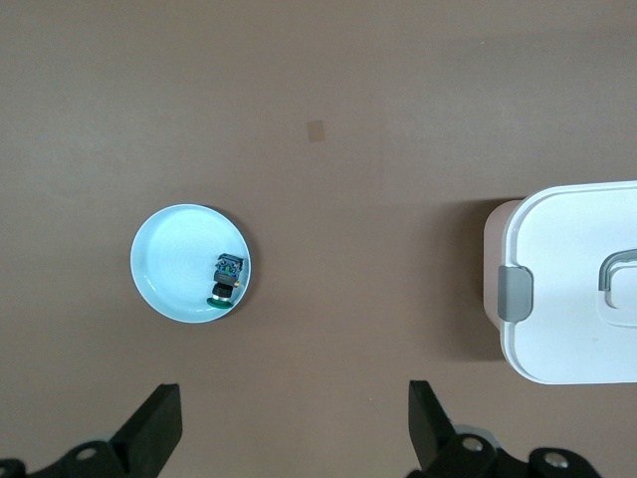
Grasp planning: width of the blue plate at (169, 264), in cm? ~18.7 centimetres
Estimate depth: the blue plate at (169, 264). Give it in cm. ~60.5 centimetres
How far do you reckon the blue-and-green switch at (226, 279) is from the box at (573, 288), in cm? ~45.1 centimetres
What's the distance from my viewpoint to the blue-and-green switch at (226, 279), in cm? ~57.4 centimetres
